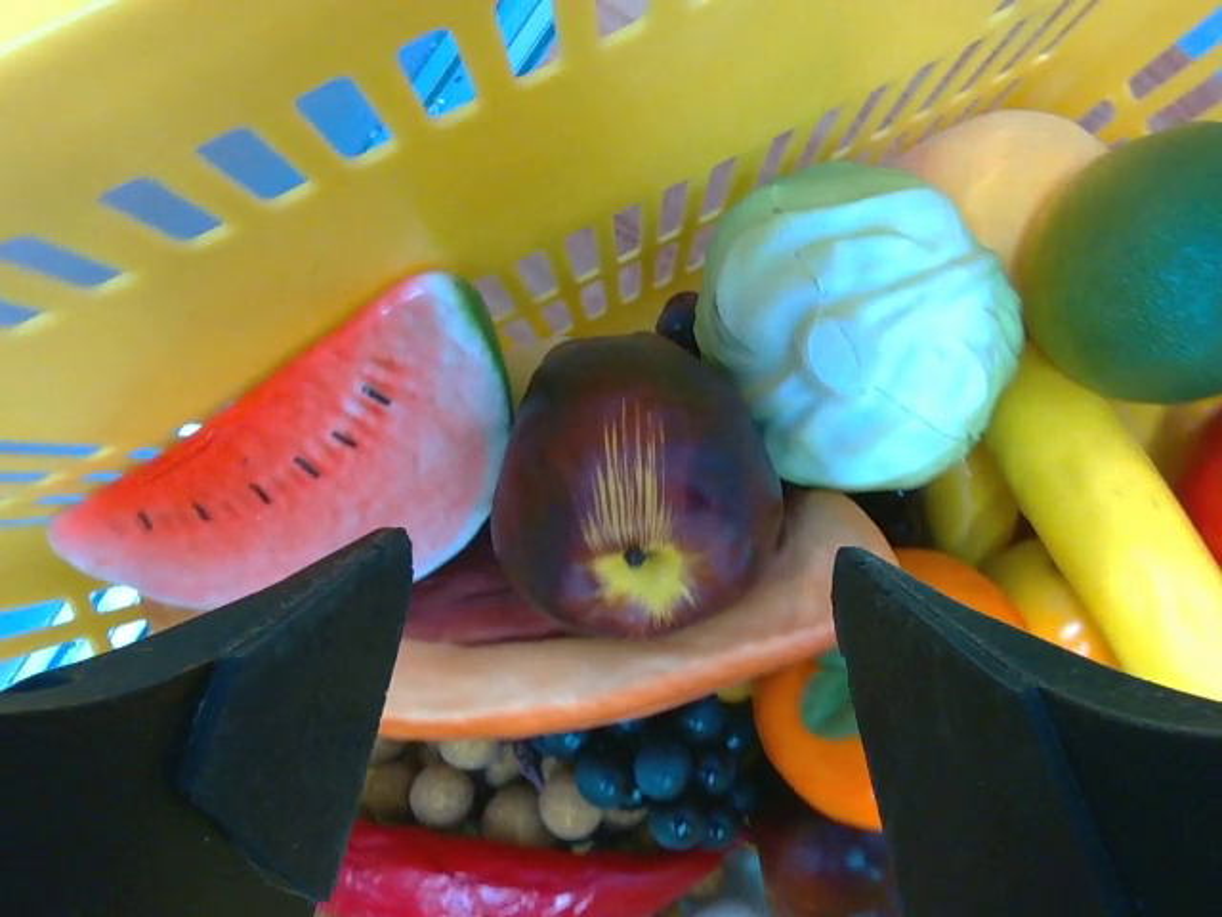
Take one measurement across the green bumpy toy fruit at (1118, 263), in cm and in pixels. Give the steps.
Physical span: about 6.8 cm
Edges: (1118, 148), (1118, 398)
Apparent span = 398 - 148 = 250 px
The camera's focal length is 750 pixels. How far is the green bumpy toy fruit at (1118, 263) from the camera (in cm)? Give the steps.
Distance = focal length * physical span / apparent span = 750 * 6.8 / 250 = 20.4 cm
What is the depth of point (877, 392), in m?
0.180
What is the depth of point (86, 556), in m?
0.211
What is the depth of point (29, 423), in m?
0.154
